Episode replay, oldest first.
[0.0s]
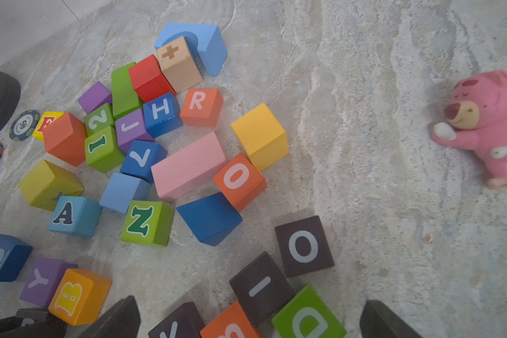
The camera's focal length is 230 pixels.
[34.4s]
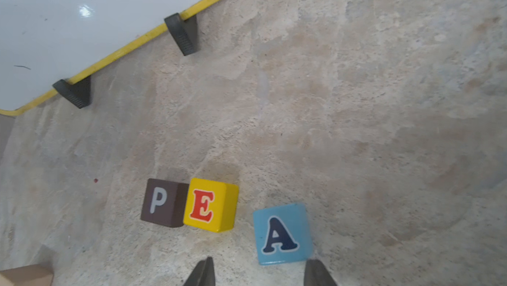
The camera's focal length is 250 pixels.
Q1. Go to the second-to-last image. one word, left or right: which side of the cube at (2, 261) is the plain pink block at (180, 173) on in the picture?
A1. right

